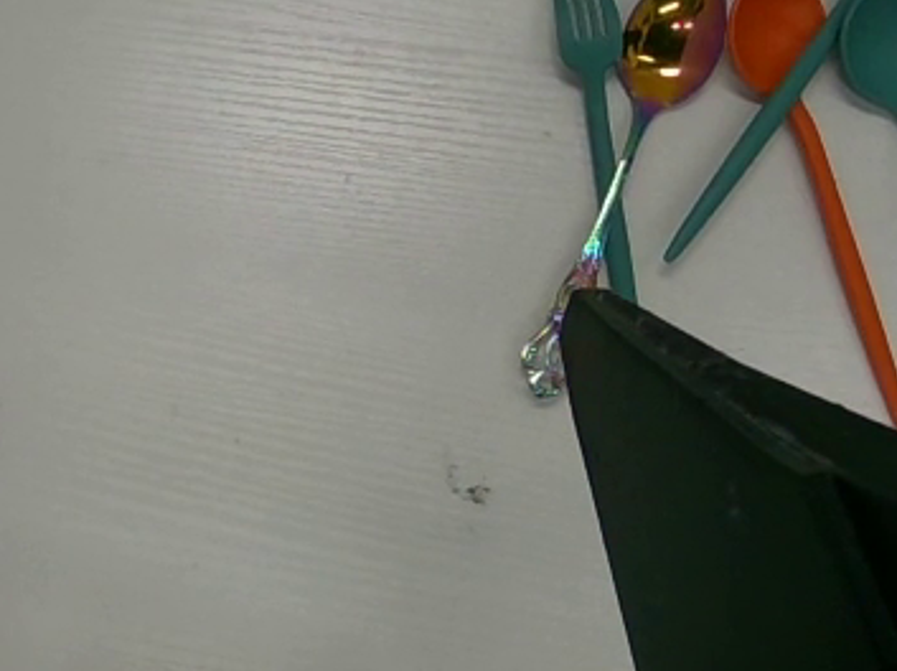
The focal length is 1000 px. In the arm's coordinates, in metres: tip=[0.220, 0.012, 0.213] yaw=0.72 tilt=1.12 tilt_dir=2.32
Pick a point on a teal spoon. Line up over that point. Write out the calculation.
Teal spoon: pixel (895, 47)
Where the gripper would land: (333, 380)
Gap right in the picture ≈ 0.200 m
Gap up in the picture ≈ 0.116 m
Picture right, in the arm's axes = (cos(yaw), sin(yaw)) = (cos(0.72), sin(0.72)) = (0.752, 0.659)
Picture up, in the arm's axes = (-sin(yaw), cos(yaw)) = (-0.659, 0.752)
Move = gap right · picture right + gap up · picture up = 0.200 · (0.752, 0.659) + 0.116 · (-0.659, 0.752) = (0.074, 0.219) m
Target = tip + move = (0.220, 0.012) + (0.074, 0.219) = (0.294, 0.231) m
Distance to move = √(0.074² + 0.219²) = 0.231 m
Lined up before moving (within 0.02 m)? 0.231 ≥ 0.02, so no
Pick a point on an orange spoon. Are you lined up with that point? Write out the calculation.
Orange spoon: pixel (776, 26)
Where the gripper would land: (333, 380)
Gap right in the picture ≈ 0.158 m
Gap up in the picture ≈ 0.122 m
Picture right, in the arm's axes = (cos(yaw), sin(yaw)) = (cos(0.72), sin(0.72)) = (0.752, 0.659)
Picture up, in the arm's axes = (-sin(yaw), cos(yaw)) = (-0.659, 0.752)
Move = gap right · picture right + gap up · picture up = 0.158 · (0.752, 0.659) + 0.122 · (-0.659, 0.752) = (0.038, 0.196) m
Target = tip + move = (0.220, 0.012) + (0.038, 0.196) = (0.258, 0.208) m
Distance to move = √(0.038² + 0.196²) = 0.200 m
Lined up (within 0.02 m)? 0.200 ≥ 0.02, so no
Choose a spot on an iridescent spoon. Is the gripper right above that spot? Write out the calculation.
Iridescent spoon: pixel (669, 39)
Where the gripper would land: (333, 380)
Gap right in the picture ≈ 0.117 m
Gap up in the picture ≈ 0.115 m
Picture right, in the arm's axes = (cos(yaw), sin(yaw)) = (cos(0.72), sin(0.72)) = (0.752, 0.659)
Picture up, in the arm's axes = (-sin(yaw), cos(yaw)) = (-0.659, 0.752)
Move = gap right · picture right + gap up · picture up = 0.117 · (0.752, 0.659) + 0.115 · (-0.659, 0.752) = (0.012, 0.164) m
Target = tip + move = (0.220, 0.012) + (0.012, 0.164) = (0.232, 0.176) m
Distance to move = √(0.012² + 0.164²) = 0.164 m
Lined up (within 0.02 m)? 0.164 ≥ 0.02, so no
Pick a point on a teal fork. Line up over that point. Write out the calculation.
Teal fork: pixel (585, 77)
Where the gripper would land: (333, 380)
Gap right in the picture ≈ 0.091 m
Gap up in the picture ≈ 0.107 m
Picture right, in the arm's axes = (cos(yaw), sin(yaw)) = (cos(0.72), sin(0.72)) = (0.752, 0.659)
Picture up, in the arm's axes = (-sin(yaw), cos(yaw)) = (-0.659, 0.752)
Move = gap right · picture right + gap up · picture up = 0.091 · (0.752, 0.659) + 0.107 · (-0.659, 0.752) = (-0.002, 0.140) m
Target = tip + move = (0.220, 0.012) + (-0.002, 0.140) = (0.218, 0.152) m
Distance to move = √((-0.002)² + 0.140²) = 0.140 m
Lined up before moving (within 0.02 m)? 0.140 ≥ 0.02, so no
